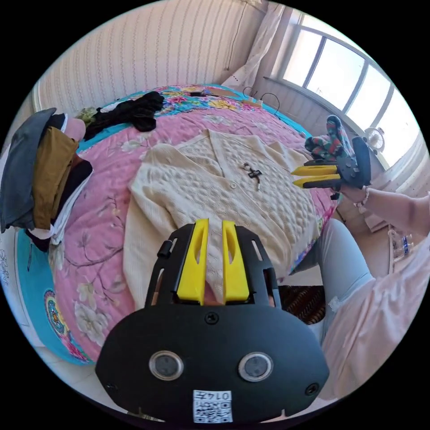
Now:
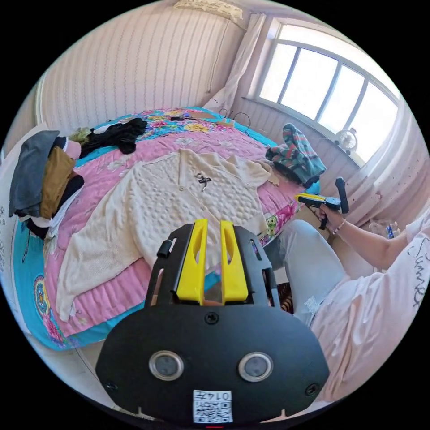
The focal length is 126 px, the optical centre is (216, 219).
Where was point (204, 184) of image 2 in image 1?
[256, 179]
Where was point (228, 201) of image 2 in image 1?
[286, 203]
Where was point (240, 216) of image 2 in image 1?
[300, 223]
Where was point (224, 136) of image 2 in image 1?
[256, 117]
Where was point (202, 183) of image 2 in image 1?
[253, 178]
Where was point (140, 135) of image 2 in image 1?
[158, 111]
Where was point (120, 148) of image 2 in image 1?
[135, 125]
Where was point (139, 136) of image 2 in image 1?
[157, 112]
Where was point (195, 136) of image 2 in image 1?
[225, 114]
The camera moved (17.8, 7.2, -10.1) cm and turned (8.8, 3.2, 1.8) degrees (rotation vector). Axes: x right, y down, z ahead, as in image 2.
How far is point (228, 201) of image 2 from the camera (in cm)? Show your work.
Same point in image 1: (286, 203)
Lens distortion: too large to triangulate
Depth by eye ≈ 54.5 cm
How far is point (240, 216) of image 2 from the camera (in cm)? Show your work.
Same point in image 1: (300, 223)
Lens distortion: too large to triangulate
Depth by eye ≈ 51.1 cm
